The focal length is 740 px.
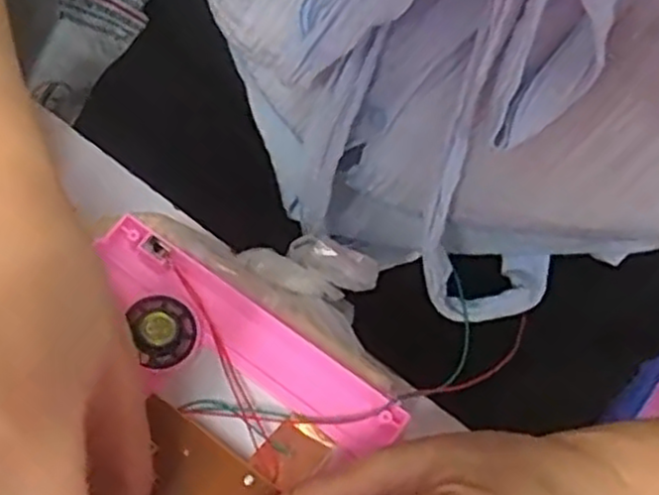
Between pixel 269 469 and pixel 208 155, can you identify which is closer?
pixel 269 469

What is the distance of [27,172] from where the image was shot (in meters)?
0.197

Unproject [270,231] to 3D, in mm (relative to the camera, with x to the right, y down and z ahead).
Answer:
(-41, -10, 473)

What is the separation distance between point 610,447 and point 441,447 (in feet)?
0.188

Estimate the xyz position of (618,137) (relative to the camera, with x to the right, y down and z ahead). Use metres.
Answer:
(0.090, -0.035, 0.256)

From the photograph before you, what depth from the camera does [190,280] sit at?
0.286 meters

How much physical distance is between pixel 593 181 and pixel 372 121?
80 mm

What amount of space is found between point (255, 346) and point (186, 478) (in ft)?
0.193

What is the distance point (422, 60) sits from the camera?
0.863ft

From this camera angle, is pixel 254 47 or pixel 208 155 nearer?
pixel 254 47

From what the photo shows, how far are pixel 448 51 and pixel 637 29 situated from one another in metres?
0.055

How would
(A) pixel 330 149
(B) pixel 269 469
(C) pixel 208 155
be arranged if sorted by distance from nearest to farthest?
(B) pixel 269 469 → (A) pixel 330 149 → (C) pixel 208 155

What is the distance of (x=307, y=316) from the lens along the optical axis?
28.6 cm

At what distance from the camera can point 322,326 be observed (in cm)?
28.7

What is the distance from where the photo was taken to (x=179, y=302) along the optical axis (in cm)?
27.9

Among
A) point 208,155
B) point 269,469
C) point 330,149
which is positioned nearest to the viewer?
point 269,469

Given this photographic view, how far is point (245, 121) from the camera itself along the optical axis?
0.478 meters

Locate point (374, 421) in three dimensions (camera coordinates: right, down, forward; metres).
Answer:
(0.014, 0.063, 0.272)

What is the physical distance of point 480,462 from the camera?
0.688 ft

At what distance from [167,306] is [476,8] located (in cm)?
14.8

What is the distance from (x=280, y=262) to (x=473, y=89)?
0.100 meters

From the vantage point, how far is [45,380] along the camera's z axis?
16.5 centimetres
